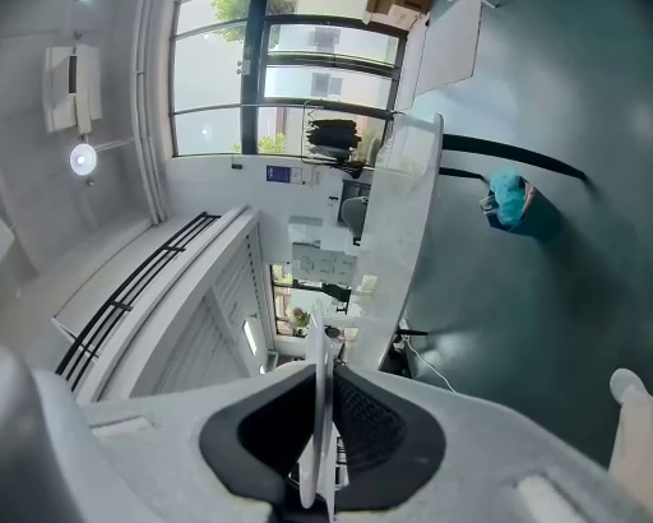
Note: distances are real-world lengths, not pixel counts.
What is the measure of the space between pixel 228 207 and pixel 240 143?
1.31 metres

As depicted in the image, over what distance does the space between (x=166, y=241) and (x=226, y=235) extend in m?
1.27

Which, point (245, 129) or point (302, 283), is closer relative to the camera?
point (245, 129)

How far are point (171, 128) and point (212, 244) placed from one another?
303.9cm

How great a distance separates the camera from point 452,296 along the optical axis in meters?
1.19

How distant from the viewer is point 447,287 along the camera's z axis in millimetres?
1264

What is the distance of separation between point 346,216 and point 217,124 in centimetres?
330.1

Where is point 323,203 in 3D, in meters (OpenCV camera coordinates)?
(-0.063, -1.125, 3.662)

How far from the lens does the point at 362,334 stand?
2.602 feet

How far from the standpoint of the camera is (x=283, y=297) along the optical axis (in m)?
5.58

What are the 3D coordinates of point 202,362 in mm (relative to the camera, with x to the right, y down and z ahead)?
(-1976, 1577, 2505)

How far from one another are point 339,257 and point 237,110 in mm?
3464

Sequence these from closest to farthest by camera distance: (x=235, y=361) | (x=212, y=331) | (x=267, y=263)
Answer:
(x=212, y=331) → (x=235, y=361) → (x=267, y=263)

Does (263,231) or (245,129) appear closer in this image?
(245,129)

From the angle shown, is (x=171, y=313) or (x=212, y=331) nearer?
(x=171, y=313)

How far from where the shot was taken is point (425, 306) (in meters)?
1.54

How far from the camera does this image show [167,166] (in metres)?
3.27

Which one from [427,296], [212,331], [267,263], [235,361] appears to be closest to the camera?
[427,296]

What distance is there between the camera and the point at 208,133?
3138mm

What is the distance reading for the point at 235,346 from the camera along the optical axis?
3.37 m

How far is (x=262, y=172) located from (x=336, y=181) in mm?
1391

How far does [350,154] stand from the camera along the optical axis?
293.6 centimetres

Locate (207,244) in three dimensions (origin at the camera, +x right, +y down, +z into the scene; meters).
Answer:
(-1.756, -0.270, 2.591)
